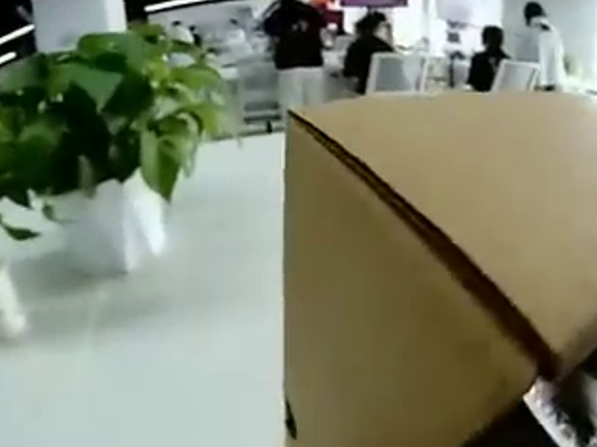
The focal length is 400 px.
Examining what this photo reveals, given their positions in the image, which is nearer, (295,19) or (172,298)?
(172,298)

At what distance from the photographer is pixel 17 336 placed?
0.382 meters

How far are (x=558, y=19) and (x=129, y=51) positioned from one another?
626.9cm

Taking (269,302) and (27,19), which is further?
(27,19)

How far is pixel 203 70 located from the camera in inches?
19.74

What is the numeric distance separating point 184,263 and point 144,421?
237mm

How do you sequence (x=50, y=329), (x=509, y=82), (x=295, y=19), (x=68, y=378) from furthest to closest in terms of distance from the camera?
1. (x=509, y=82)
2. (x=295, y=19)
3. (x=50, y=329)
4. (x=68, y=378)

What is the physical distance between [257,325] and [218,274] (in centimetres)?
10.8

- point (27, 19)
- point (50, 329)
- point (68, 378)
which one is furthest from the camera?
point (27, 19)

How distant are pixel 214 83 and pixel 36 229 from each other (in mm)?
460

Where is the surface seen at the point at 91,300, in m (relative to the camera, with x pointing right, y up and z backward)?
(-0.251, -0.083, -0.432)

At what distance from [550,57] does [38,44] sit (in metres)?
5.537

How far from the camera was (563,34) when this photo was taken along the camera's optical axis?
14.073 feet

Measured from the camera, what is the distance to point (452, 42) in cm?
351.7

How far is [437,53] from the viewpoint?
142.67 inches

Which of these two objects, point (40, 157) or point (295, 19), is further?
point (295, 19)

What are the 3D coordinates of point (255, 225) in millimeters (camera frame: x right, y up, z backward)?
(-59, -2, -558)

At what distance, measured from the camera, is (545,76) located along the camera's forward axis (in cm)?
286.4

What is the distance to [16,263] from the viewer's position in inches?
21.70

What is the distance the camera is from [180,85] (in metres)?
0.471

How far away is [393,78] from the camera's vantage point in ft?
8.644

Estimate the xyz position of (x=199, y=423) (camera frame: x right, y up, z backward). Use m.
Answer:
(-0.078, -0.150, -0.273)

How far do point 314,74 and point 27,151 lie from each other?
262.9cm
